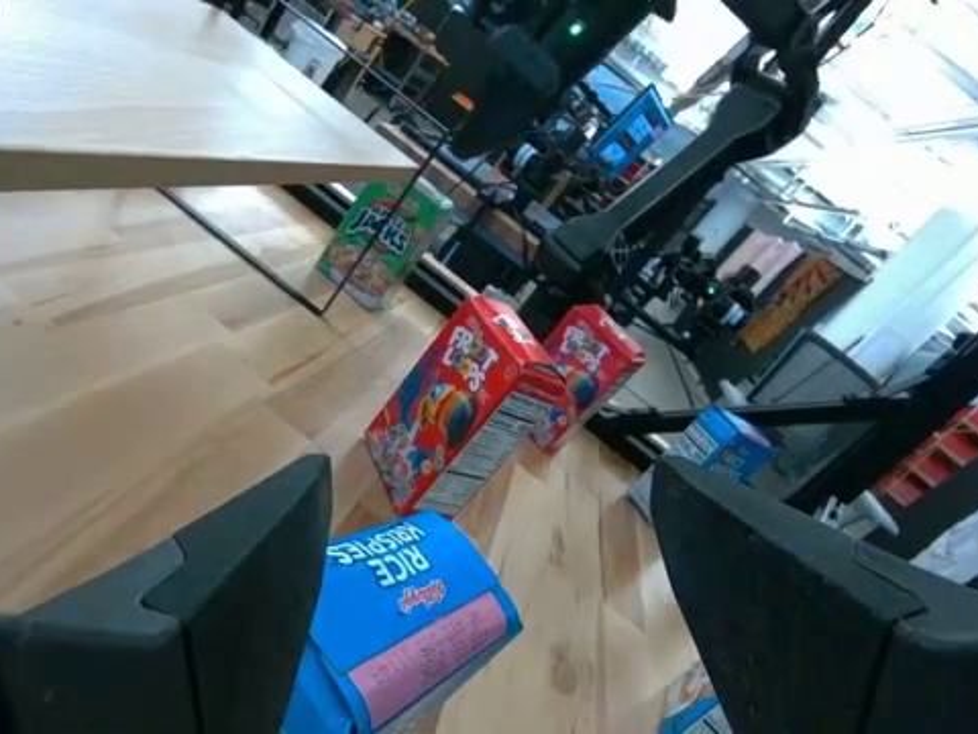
Sliding the green box located at (410, 225) over to the blue box located at (416, 614) would move it in the image in this vertical direction: down.
the depth move for the blue box located at (416, 614) to reach the red box located at (479, 390), relative to the camera, is farther
Sliding the red box located at (479, 390) over to the blue box located at (416, 614) would move it in the image in this vertical direction: down.
